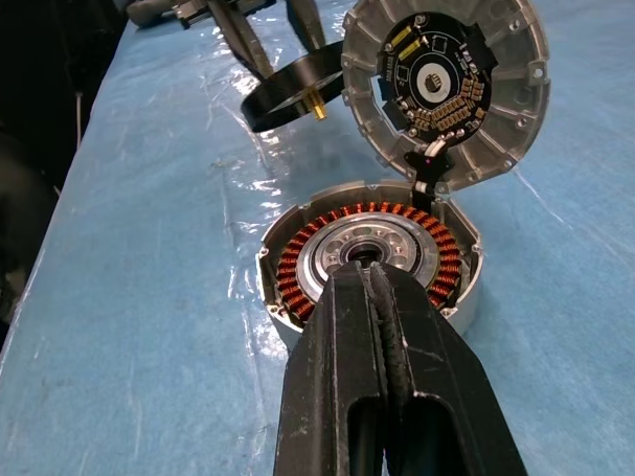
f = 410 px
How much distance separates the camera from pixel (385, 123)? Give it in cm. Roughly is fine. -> 19 cm
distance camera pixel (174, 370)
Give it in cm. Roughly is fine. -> 18 cm
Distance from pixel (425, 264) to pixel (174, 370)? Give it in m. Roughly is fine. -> 0.12 m
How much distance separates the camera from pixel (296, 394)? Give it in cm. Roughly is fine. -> 6 cm
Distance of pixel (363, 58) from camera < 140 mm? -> no
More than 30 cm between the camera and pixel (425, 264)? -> no
